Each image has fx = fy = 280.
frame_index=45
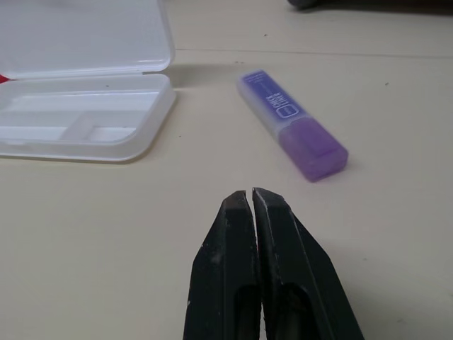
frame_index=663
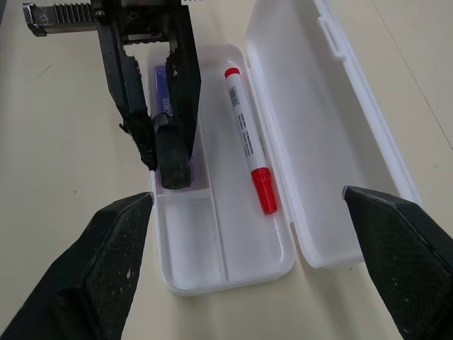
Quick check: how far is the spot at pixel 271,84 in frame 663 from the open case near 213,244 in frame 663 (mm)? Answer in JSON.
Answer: {"result_mm": 136}
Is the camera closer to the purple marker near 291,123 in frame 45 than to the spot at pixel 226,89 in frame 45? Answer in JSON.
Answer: {"result": true}
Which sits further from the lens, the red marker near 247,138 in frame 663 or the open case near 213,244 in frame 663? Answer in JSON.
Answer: {"result": "red marker"}
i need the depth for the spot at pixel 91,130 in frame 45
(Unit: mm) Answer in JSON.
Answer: {"result_mm": 225}
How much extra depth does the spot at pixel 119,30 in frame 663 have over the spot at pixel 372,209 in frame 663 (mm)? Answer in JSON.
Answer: {"result_mm": 60}
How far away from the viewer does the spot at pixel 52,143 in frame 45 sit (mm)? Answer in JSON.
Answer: {"result_mm": 199}
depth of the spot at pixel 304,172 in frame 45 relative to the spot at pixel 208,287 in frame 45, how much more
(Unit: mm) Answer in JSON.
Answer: {"result_mm": 100}
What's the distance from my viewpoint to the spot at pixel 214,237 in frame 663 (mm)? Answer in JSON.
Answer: {"result_mm": 197}
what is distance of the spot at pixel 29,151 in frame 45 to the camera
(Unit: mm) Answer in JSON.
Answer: {"result_mm": 212}
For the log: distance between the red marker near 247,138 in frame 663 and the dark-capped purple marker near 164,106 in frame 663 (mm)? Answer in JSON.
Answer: {"result_mm": 71}
